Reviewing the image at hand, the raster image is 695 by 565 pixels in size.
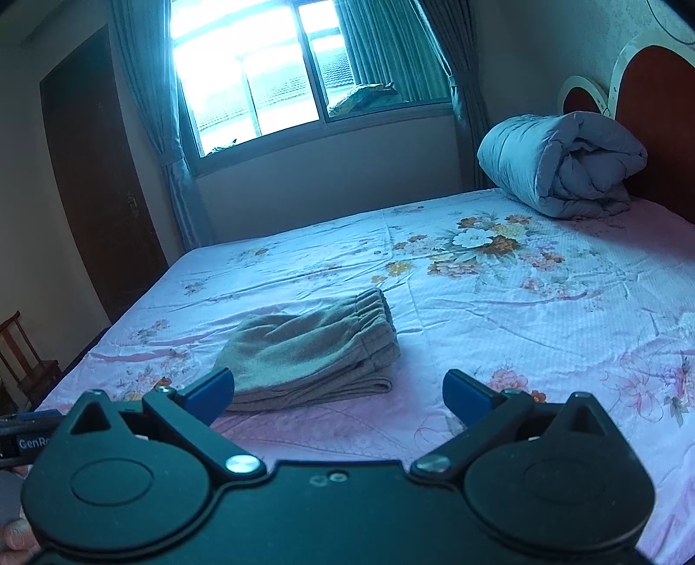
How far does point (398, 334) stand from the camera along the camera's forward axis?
0.534m

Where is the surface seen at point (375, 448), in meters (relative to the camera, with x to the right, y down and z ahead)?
(0.041, 0.175, 0.344)

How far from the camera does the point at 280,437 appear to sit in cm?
38.9

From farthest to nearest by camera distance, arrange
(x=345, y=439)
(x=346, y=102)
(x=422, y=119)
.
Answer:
(x=346, y=102)
(x=422, y=119)
(x=345, y=439)

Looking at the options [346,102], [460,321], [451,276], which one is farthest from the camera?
[346,102]

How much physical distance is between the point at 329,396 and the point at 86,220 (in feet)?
7.938

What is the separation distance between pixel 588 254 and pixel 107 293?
2.819 metres

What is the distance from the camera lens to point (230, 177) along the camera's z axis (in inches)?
67.19

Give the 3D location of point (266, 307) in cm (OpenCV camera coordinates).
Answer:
(-17.2, 2.5, 73.8)

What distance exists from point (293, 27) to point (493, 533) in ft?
7.066

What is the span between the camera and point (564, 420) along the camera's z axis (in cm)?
6.5

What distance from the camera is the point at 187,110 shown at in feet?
5.193

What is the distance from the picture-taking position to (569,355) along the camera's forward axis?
0.369 meters

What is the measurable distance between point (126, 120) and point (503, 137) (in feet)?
6.925

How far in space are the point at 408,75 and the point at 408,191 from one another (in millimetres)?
1254

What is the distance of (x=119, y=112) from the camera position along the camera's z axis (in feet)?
4.858

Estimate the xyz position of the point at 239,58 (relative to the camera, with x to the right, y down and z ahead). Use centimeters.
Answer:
(-61.8, -145.3, 151.6)

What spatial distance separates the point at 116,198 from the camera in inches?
68.70

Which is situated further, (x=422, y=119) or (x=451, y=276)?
(x=422, y=119)

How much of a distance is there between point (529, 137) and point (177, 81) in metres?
1.899

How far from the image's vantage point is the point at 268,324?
0.593 m

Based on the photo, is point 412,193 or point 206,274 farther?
point 412,193

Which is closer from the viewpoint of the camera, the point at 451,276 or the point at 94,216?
the point at 451,276
